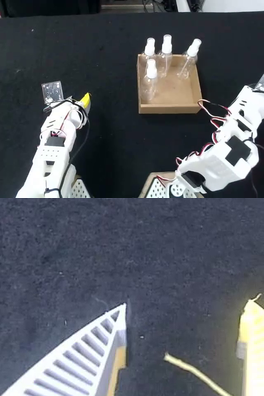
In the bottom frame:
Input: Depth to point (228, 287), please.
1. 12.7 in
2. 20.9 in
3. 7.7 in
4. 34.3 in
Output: 3.
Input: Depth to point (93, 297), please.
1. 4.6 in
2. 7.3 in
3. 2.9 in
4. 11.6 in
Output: 2.
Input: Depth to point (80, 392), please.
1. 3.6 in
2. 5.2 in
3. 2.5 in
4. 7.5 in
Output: 1.
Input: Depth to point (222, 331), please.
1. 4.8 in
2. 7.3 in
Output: 2.
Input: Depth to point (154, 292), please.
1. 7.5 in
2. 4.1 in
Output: 1.
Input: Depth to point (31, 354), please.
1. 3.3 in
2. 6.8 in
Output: 2.
